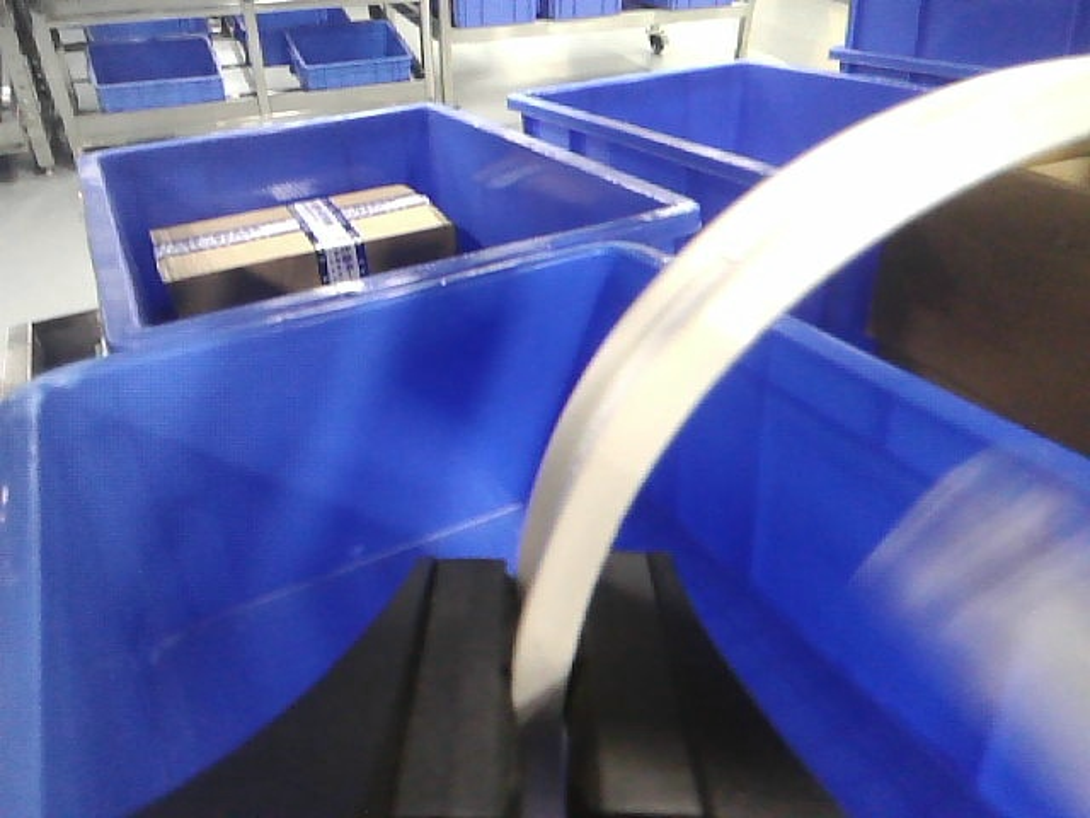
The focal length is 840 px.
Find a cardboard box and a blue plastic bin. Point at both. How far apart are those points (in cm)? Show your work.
Cardboard box: pixel (247, 256), depth ≈ 72.6 cm
Blue plastic bin: pixel (516, 195), depth ≈ 73.3 cm
Offset across the image ≈ 23.6 cm
Depth offset = 73.3 − 72.6 = 0.7 cm
Straight-line distance = √(offset across the image² + depth offset²) = √(23.6² + 0.7²) = 23.6 cm
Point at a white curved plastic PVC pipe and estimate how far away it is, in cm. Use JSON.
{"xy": [879, 174], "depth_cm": 9.2}
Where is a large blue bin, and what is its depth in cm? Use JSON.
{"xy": [222, 501], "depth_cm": 43.2}
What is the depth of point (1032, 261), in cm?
49.3
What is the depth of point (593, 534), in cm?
9.8
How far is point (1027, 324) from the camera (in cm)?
50.7
